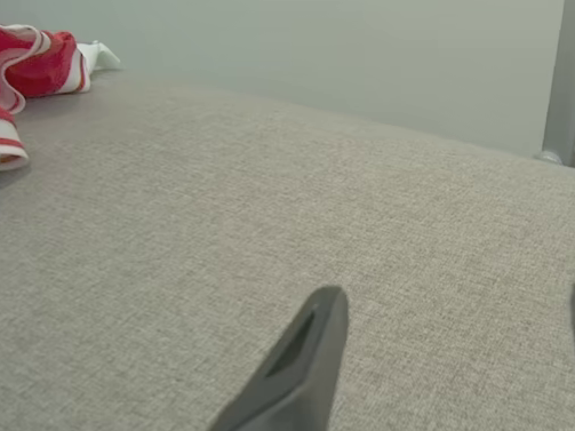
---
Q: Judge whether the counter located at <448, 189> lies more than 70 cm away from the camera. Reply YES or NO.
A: NO.
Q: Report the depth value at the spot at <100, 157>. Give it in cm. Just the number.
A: 34.7
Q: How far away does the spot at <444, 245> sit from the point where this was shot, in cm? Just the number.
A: 23.9
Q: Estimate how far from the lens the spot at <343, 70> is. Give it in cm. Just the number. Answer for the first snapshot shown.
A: 74.1
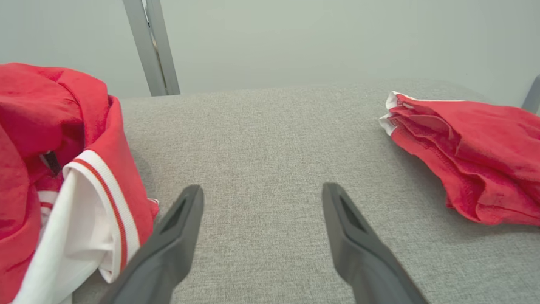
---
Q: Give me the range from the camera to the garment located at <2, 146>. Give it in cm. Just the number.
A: 15.4
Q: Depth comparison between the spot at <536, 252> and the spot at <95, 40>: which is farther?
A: spot at <95, 40>
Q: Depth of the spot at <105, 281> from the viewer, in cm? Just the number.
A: 18.0
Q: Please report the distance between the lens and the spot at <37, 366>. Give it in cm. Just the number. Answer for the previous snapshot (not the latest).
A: 20.7
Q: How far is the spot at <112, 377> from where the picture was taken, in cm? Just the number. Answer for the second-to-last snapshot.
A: 19.7
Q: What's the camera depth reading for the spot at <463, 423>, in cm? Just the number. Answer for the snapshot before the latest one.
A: 15.9
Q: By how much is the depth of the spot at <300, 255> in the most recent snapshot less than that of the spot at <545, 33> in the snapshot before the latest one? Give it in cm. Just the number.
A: 36.4
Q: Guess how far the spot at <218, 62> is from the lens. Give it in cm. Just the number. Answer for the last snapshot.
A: 73.4
